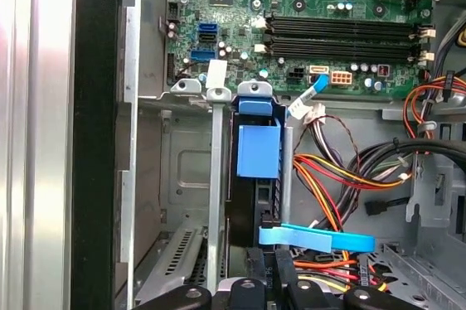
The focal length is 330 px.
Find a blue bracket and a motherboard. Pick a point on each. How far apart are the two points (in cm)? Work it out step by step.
Blue bracket: at (293, 235), depth ≈ 15.5 cm
Motherboard: at (283, 6), depth ≈ 29.9 cm
Offset in the image plane ≈ 16.7 cm
Depth offset = 29.9 - 15.5 = 14.4 cm
Straight-line distance = √(offset in the image plane² + depth offset²) = √(16.7² + 14.4²) = 22.1 cm
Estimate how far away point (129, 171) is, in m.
0.15
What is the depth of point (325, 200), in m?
0.24
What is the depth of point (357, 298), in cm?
10.4
